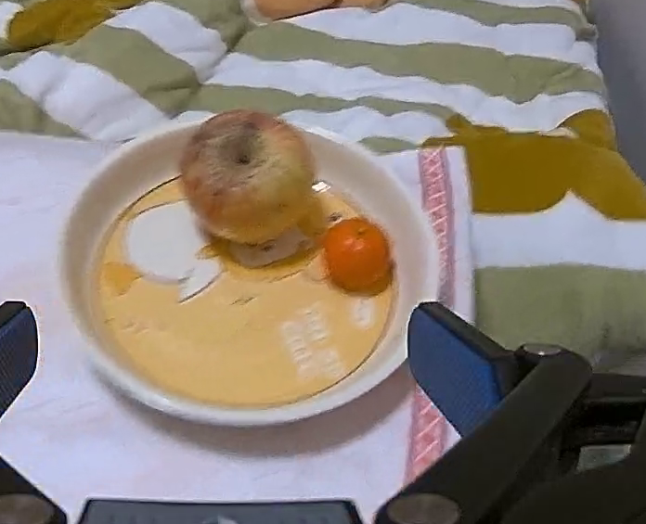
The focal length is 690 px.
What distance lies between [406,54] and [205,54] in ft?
0.82

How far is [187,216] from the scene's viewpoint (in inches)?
15.67

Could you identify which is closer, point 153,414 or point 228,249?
point 153,414

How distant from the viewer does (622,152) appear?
109.0 centimetres

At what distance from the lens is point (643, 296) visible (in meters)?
0.53

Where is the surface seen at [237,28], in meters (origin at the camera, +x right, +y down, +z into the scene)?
(-0.105, -0.294, 0.833)

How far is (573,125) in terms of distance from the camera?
2.322ft

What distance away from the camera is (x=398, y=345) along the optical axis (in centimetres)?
33.4

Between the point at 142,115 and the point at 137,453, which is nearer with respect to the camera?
the point at 137,453

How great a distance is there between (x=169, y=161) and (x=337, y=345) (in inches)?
5.94

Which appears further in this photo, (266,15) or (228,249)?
(266,15)

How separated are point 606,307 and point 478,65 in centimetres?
40.2

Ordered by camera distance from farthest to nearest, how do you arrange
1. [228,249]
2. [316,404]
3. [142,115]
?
[142,115] → [228,249] → [316,404]

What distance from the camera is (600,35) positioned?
1178mm

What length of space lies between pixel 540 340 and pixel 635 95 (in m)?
0.69

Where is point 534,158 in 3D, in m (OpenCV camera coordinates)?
(0.191, -0.088, 0.598)

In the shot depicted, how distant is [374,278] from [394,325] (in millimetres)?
28

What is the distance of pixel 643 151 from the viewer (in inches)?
39.81

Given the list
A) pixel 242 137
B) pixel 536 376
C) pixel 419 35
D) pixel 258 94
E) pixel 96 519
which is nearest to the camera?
pixel 96 519

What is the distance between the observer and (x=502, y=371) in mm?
106

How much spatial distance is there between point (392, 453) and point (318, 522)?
0.28 metres

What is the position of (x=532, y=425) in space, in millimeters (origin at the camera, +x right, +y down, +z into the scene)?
(26, 21, 81)

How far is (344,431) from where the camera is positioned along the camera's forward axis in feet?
1.09
